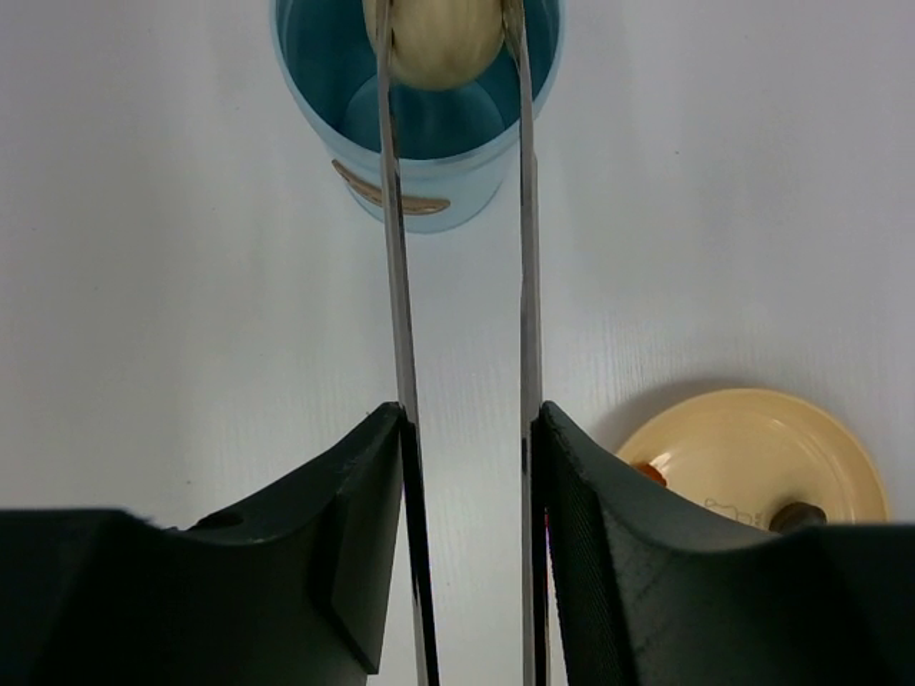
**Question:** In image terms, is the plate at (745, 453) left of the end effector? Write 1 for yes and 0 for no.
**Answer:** 0

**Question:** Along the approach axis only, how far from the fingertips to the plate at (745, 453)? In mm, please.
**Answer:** 98 mm.

